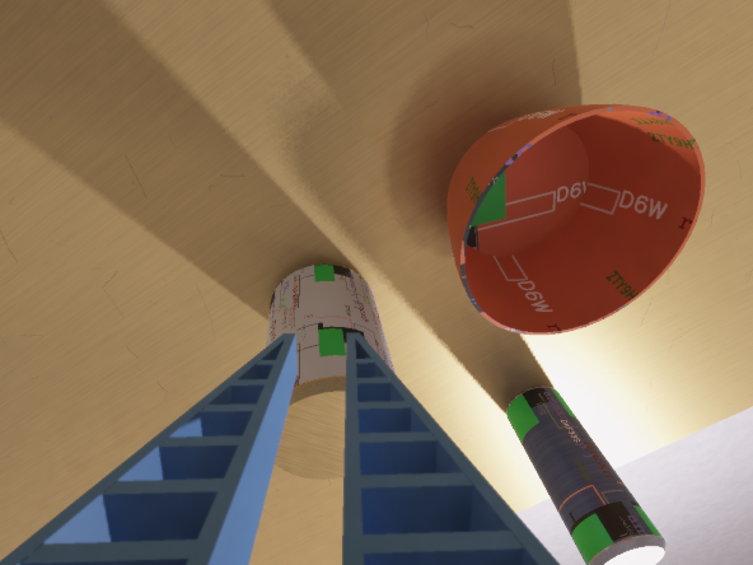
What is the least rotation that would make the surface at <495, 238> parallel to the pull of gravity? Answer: approx. 90°
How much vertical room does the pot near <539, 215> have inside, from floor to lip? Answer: approx. 6.6 centimeters
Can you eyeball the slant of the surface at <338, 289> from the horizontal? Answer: approx. 90°
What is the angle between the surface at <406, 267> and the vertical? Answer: approx. 90°
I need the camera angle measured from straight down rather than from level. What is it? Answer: approx. 34°
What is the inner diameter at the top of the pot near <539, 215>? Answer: approx. 12.2 centimeters
